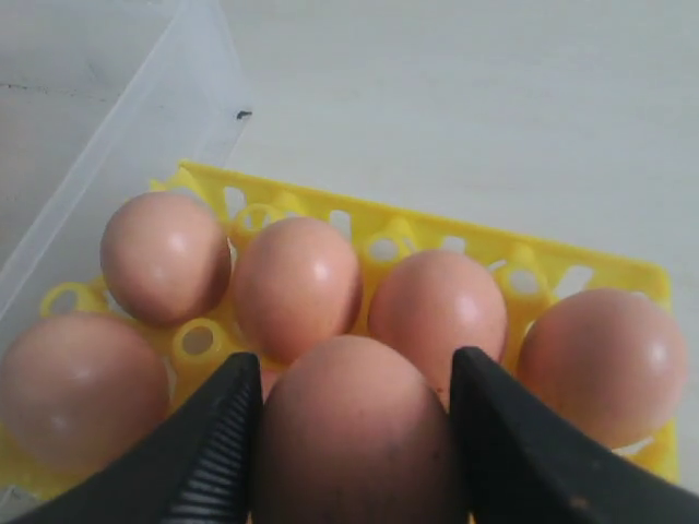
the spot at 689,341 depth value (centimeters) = 20.9
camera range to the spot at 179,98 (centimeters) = 23.7
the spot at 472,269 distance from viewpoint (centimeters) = 15.7
